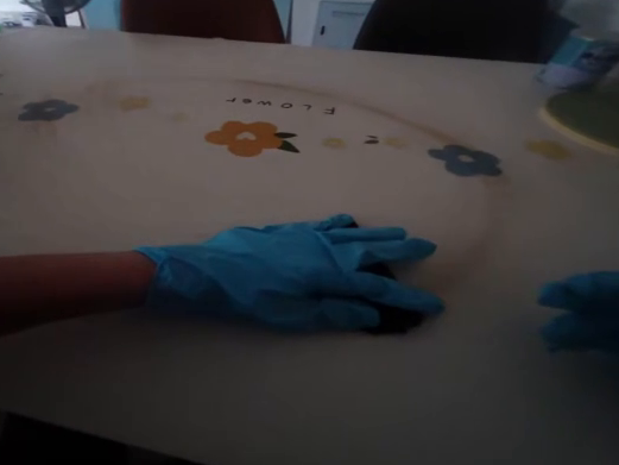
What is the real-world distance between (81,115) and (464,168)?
489 mm

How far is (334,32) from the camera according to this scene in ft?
4.747

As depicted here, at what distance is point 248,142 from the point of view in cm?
42.2

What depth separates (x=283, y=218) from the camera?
0.331 m

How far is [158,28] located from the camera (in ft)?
2.380

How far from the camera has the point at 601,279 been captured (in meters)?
0.255

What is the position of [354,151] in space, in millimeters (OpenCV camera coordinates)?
(53, -127, 435)

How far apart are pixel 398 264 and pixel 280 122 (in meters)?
0.283

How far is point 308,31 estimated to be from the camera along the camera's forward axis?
1427 millimetres

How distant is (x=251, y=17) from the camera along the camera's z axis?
80.2cm

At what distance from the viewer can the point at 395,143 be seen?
1.495 ft

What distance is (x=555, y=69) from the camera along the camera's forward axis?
0.623 metres

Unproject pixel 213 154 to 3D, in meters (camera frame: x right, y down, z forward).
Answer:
(-0.110, -0.116, 0.399)

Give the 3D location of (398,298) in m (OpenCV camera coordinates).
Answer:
(0.057, 0.055, 0.282)

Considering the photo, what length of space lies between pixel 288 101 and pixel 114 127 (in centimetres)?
25.2
